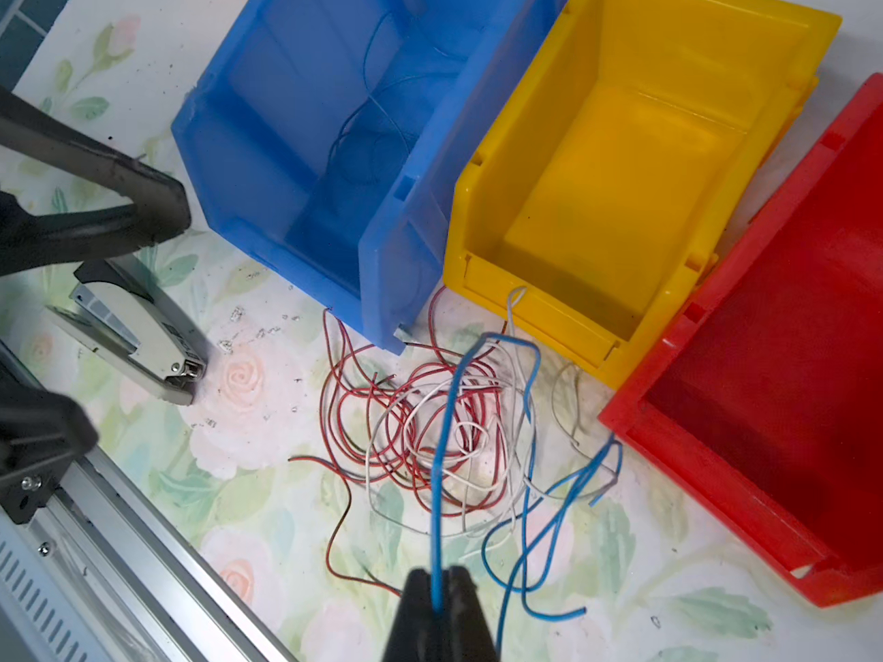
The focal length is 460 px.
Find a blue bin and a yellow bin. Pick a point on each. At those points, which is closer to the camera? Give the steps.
Blue bin: pixel (341, 109), depth ≈ 34.1 cm
Yellow bin: pixel (668, 83), depth ≈ 27.9 cm
Compare the depths: 27.9 < 34.1
Closer: yellow bin
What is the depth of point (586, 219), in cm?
29.4
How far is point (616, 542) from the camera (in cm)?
25.5
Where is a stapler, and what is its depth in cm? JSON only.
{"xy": [118, 321], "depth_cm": 35.6}
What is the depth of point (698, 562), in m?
0.243
